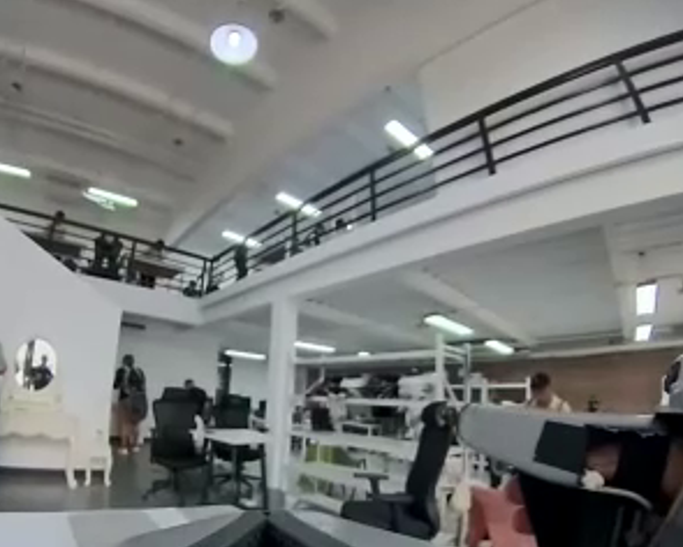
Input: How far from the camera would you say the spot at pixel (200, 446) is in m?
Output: 3.15
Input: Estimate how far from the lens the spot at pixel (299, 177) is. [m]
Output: 7.25
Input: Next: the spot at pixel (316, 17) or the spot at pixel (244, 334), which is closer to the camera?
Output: spot at pixel (316, 17)
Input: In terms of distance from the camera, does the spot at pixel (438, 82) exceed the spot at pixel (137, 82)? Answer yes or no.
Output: no
